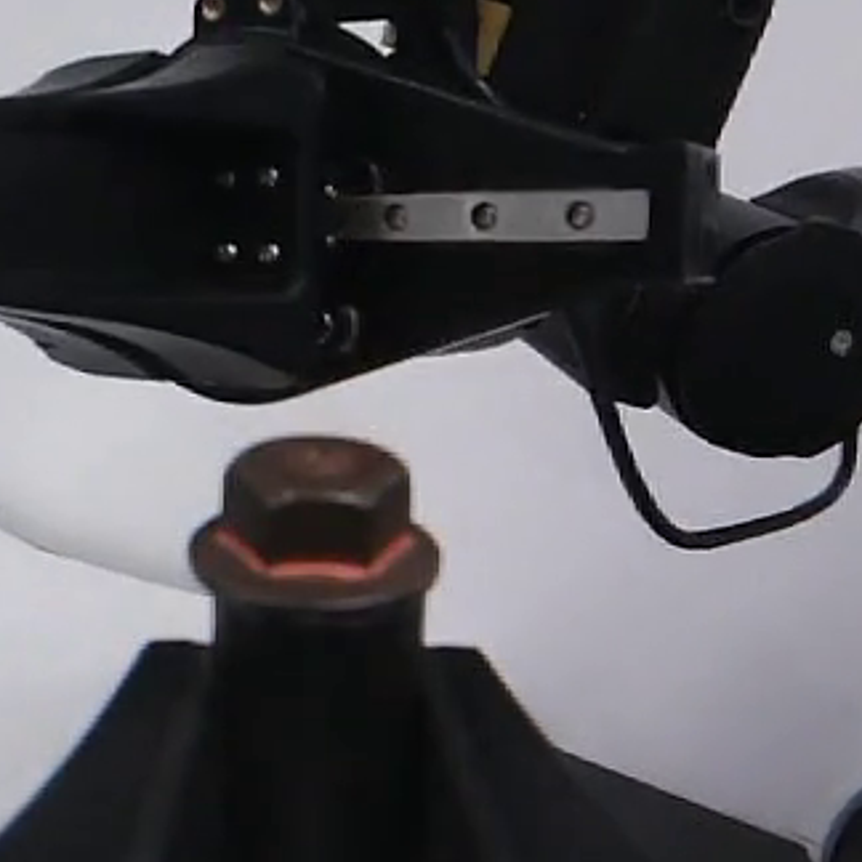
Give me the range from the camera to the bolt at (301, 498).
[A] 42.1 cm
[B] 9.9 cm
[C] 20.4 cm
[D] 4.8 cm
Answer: [B]
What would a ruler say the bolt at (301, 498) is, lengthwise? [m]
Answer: 0.015 m
